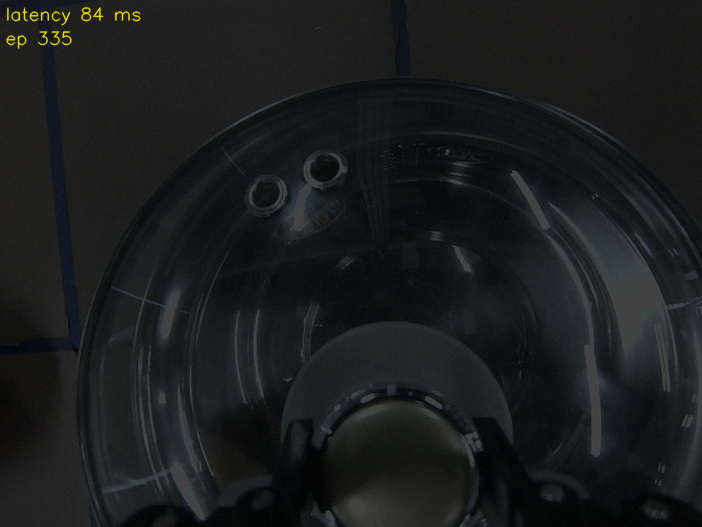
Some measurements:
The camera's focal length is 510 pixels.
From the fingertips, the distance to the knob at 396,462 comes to 2.5 cm.
